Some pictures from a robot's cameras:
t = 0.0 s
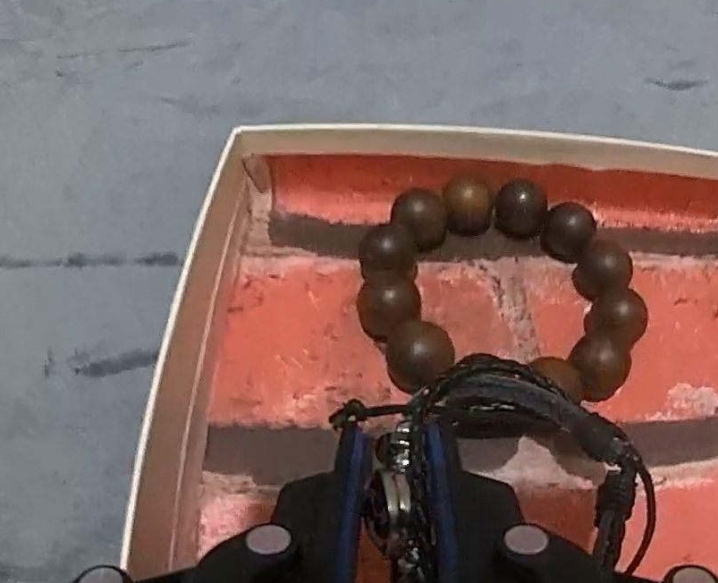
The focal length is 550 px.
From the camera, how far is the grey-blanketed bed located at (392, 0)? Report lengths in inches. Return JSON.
{"result_in": 12.5}
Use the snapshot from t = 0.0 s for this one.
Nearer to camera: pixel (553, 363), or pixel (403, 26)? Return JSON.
{"result": "pixel (553, 363)"}
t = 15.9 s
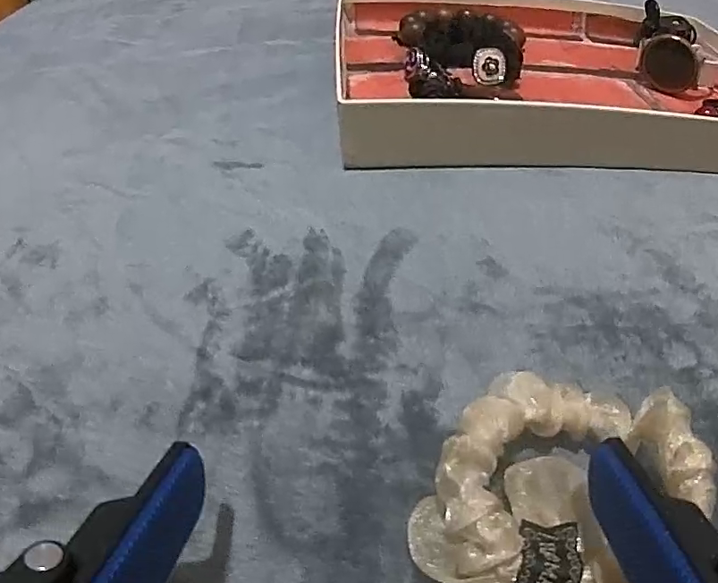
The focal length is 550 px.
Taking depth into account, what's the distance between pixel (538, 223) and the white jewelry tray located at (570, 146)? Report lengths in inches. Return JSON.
{"result_in": 2.2}
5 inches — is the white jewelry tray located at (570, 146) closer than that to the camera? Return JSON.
{"result": false}
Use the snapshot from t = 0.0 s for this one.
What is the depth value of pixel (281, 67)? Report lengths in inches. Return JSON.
{"result_in": 10.6}
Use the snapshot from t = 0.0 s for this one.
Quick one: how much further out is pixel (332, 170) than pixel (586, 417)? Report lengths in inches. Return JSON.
{"result_in": 2.9}
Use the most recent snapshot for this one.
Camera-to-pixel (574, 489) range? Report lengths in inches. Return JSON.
{"result_in": 5.0}
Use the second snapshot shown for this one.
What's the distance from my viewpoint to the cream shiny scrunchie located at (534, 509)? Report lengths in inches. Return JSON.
{"result_in": 4.9}
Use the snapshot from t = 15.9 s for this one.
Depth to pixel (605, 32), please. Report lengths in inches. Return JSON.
{"result_in": 16.5}
